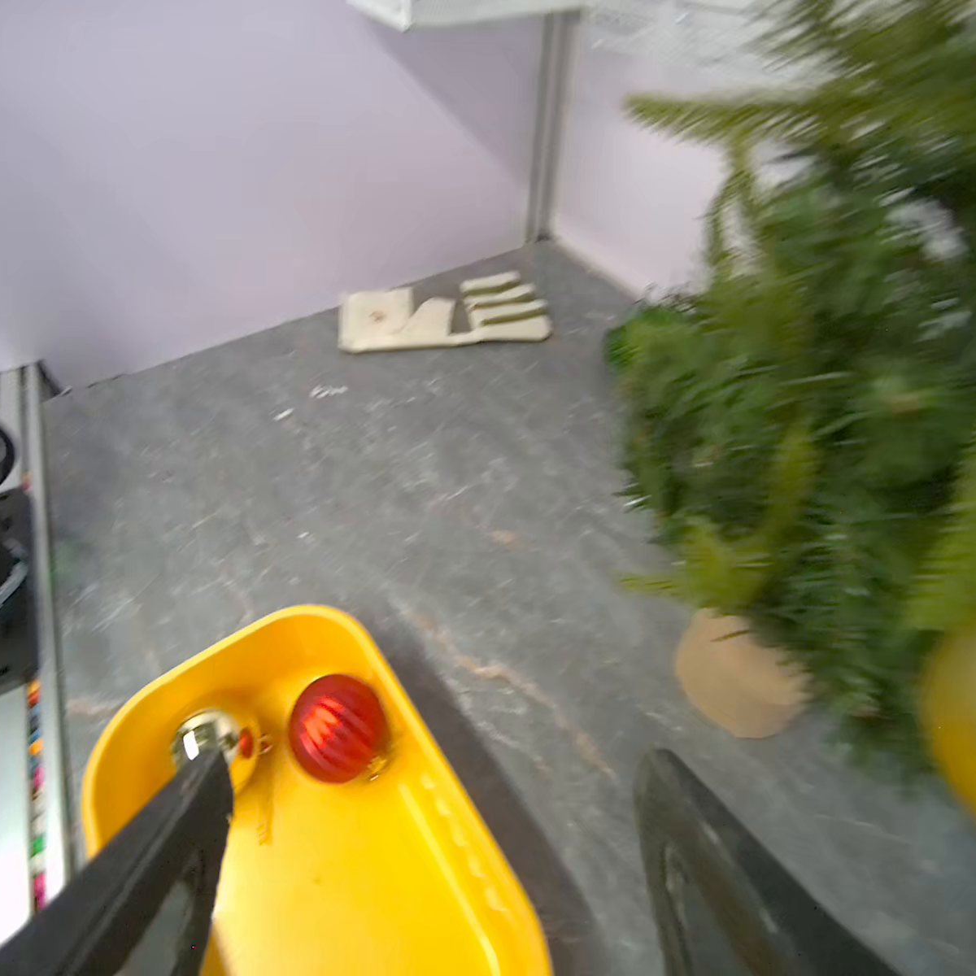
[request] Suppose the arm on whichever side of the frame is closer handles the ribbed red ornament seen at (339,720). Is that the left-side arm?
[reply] Yes
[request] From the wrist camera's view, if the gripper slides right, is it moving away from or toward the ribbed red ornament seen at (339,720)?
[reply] Away from
